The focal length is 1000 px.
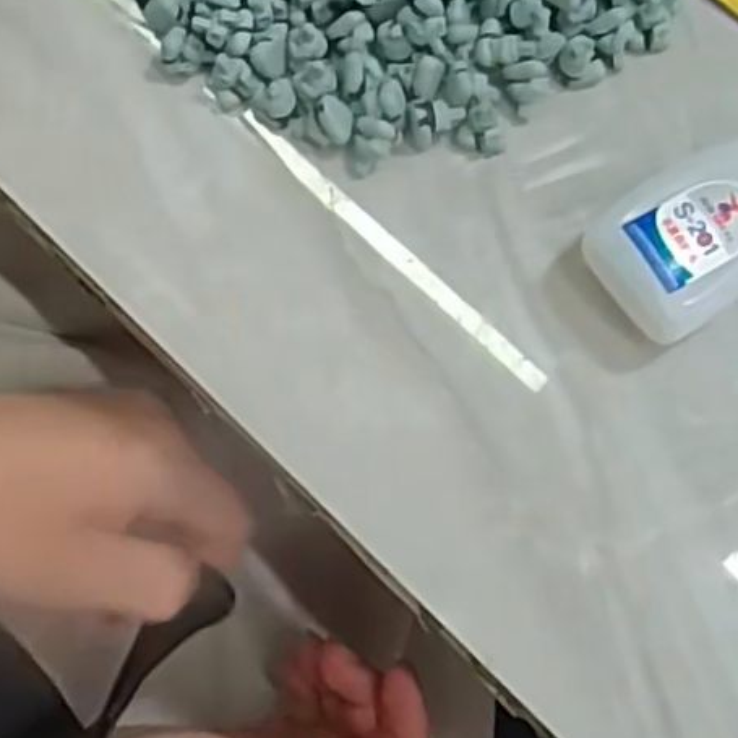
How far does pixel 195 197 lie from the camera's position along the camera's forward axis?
0.27 metres

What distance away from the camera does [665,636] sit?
233 mm

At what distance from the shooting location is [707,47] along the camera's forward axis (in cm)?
26.6

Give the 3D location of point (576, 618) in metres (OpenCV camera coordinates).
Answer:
(0.049, 0.059, 0.236)

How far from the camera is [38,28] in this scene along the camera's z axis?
279mm

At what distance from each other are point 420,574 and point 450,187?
99 millimetres

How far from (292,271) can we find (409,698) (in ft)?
0.47

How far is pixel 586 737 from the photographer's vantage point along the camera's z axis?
0.23 meters

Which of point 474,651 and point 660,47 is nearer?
point 474,651

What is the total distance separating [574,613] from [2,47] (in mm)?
213

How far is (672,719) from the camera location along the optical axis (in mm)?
230

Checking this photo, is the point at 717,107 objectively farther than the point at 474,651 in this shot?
Yes

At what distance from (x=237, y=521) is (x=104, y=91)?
0.13 metres

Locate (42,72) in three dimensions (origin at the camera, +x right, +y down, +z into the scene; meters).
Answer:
(-0.089, -0.081, 0.276)

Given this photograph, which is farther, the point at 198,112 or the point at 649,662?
the point at 198,112

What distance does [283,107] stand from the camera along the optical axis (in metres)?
0.26

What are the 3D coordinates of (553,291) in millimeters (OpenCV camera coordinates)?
(47, -20, 254)

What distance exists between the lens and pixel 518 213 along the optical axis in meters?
0.26

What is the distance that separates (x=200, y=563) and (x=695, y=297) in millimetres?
164

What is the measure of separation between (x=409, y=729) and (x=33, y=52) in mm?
227
